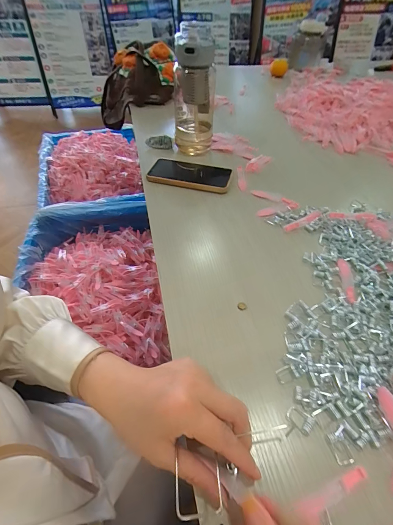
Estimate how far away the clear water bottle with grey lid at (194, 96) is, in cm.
51.4
